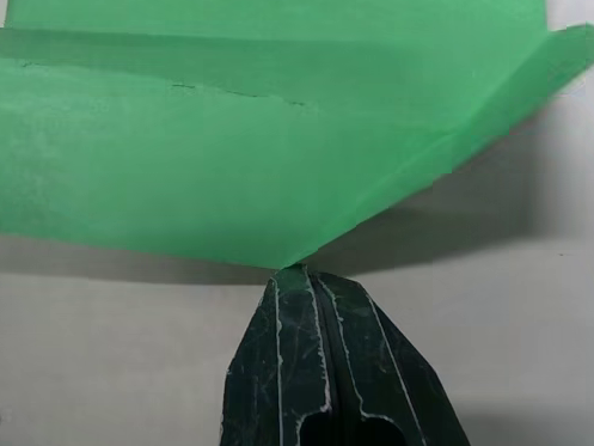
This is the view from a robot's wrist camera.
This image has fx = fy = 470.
**What's the distance to the point at (197, 335) from the camera position?
1) 16.9cm
2) 9.9cm**
2

**From the camera's viewpoint, is the point at (261, 16) closer in than the point at (161, 378)?
1) No
2) Yes**
1

**which is deeper the point at (334, 336) or the point at (565, 207)
1) the point at (334, 336)
2) the point at (565, 207)**
2

**I'd like to know the distance between the point at (261, 16) and the point at (565, 207).
1) 18.5cm
2) 8.7cm**
2

**How far is the point at (347, 63) to the point at (100, 380)?
1) 9.2cm
2) 5.4cm**
1

**Could you check if the point at (347, 63) is closer to the camera than 6cm?
1) No
2) Yes**
1

**Estimate the distance from the camera to the point at (100, 380).
1) 3.8cm
2) 9.6cm
3) 2.4cm
4) 6.0cm**
2

